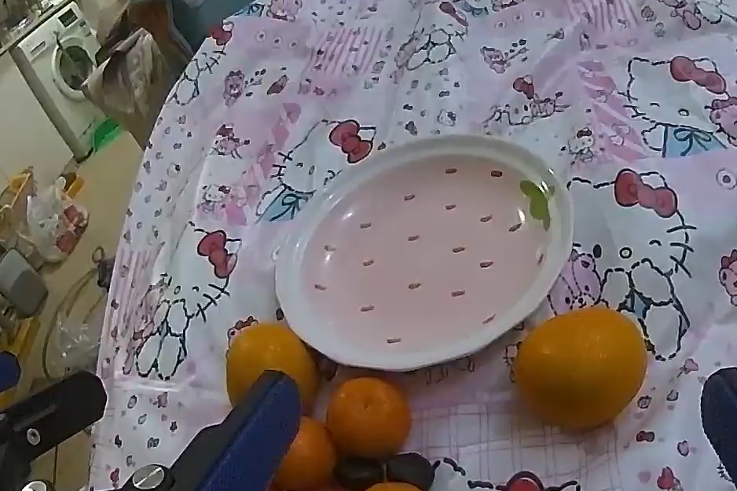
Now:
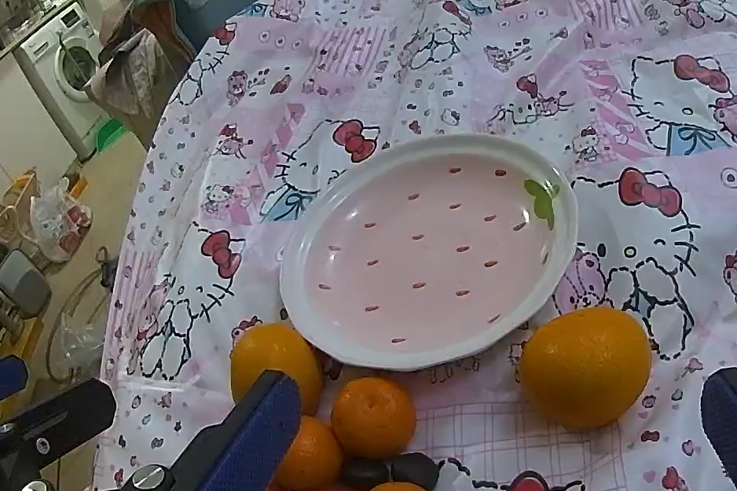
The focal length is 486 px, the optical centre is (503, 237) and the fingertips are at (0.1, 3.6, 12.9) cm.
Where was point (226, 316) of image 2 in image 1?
[222, 316]
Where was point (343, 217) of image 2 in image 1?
[339, 217]
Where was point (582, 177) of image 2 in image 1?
[578, 178]
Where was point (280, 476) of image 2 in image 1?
[277, 476]
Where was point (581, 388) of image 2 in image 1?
[576, 389]
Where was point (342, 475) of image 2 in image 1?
[337, 475]
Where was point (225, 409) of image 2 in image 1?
[223, 409]
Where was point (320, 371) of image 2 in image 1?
[316, 372]
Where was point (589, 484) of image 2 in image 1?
[584, 484]
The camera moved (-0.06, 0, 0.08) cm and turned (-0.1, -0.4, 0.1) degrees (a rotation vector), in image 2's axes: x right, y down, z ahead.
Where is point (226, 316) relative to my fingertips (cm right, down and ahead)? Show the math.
Match in image 1: (222, 316)
Lens distortion: too large to triangulate
Depth ≈ 29.7 cm
Right of the camera ≈ -19.3 cm
Down from the camera ≈ 5.6 cm
From the fingertips = (right, down, depth) - fingertips = (-19.3, 5.6, 29.7) - (0.1, 3.6, 12.9) = (-19.4, 2.0, 16.8) cm
Would closing now pinch that exact spot? no
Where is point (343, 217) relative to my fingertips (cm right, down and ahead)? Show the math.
Match in image 1: (339, 217)
Lens distortion: small
Corrected for the turn = (339, 217) rotated by (0.1, 0.4, -0.1) degrees = (343, 216)
Disparity in y = 216 - 217 = -1 px, too small to triangulate
Depth ≈ 35.0 cm
Right of the camera ≈ -11.9 cm
Down from the camera ≈ -1.5 cm
From the fingertips = (right, down, depth) - fingertips = (-11.9, -1.5, 35.0) - (0.1, 3.6, 12.9) = (-12.0, -5.1, 22.1) cm
Would closing now pinch that exact spot? no
